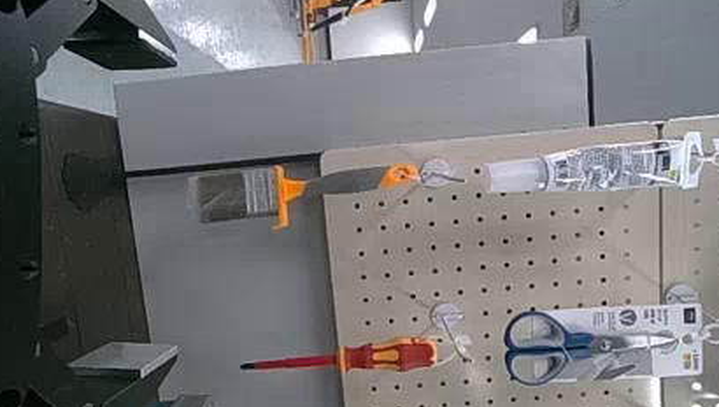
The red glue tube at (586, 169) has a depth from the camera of 34.7 centimeters.
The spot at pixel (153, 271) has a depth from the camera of 50.2 centimeters.
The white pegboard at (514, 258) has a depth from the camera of 45.5 centimeters.
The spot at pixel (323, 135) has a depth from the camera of 48.0 centimeters.
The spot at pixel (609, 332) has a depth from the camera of 37.7 centimeters.
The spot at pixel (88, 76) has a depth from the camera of 121.7 centimeters.
